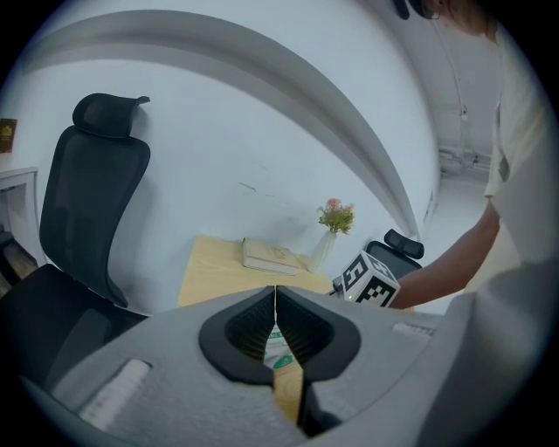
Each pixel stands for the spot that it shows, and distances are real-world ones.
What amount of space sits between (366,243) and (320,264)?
774mm

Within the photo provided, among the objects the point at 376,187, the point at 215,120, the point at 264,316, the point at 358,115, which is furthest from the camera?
the point at 376,187

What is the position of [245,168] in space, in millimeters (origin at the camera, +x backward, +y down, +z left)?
(-498, -214, 131)

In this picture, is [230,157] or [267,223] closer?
[230,157]

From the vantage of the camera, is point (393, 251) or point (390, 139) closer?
point (390, 139)

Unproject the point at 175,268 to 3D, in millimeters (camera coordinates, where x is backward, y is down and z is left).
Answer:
(-498, 214, 477)

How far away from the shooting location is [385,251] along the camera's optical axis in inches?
37.26

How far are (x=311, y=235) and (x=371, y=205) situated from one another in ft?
1.994

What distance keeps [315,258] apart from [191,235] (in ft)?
1.825

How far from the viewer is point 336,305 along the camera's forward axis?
0.227ft

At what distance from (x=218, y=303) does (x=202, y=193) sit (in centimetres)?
49.7

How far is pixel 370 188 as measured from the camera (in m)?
0.842

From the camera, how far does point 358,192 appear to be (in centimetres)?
80.1

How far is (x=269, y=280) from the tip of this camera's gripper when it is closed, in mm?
352

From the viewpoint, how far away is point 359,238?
98.2 cm

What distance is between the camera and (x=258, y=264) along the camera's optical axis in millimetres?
454

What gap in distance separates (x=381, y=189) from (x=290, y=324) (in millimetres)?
1226

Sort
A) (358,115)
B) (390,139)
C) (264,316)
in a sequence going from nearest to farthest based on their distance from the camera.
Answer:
(264,316)
(358,115)
(390,139)

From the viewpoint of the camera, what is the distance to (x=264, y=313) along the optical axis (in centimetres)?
8.3

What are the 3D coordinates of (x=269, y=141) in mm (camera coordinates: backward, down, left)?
(-493, -332, 38)

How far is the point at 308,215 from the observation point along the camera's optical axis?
0.693m

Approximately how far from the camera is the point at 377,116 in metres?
0.467

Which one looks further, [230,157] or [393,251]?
[393,251]

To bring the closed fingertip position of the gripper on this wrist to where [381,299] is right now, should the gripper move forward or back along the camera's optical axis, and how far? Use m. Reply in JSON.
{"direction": "forward", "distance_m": 0.035}

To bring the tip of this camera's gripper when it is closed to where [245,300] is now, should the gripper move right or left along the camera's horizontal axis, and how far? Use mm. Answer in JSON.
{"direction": "left", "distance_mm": 29}

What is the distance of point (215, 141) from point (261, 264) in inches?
19.05

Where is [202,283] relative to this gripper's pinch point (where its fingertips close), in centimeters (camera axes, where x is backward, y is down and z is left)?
(-18.3, 10.4, 20.4)
